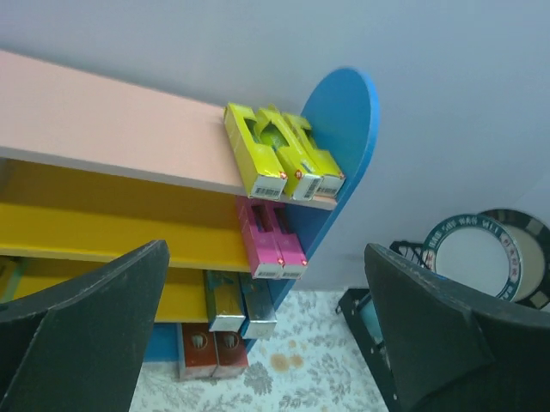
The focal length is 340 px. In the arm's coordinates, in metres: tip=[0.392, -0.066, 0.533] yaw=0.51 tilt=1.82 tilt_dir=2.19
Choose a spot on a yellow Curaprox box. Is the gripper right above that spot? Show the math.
Yellow Curaprox box: at (262, 172)
Spot straight below the gripper: (200, 373)
Error right in the picture ≈ 0.019 m
Error up in the picture ≈ 0.197 m
Picture right, in the arm's axes = (cos(yaw), sin(yaw)) = (cos(0.51), sin(0.51)) = (0.873, 0.488)
Picture up, in the arm's axes = (-sin(yaw), cos(yaw)) = (-0.488, 0.873)
Move = error right · picture right + error up · picture up = 0.019 · (0.873, 0.488) + 0.197 · (-0.488, 0.873) = (-0.080, 0.181) m
Goal = tip + move = (0.392, -0.066) + (-0.080, 0.181) = (0.312, 0.115) m
Distance to move = √((-0.080)² + 0.181²) = 0.198 m
Lined up (within 0.02 m)? 0.198 ≥ 0.02, so no
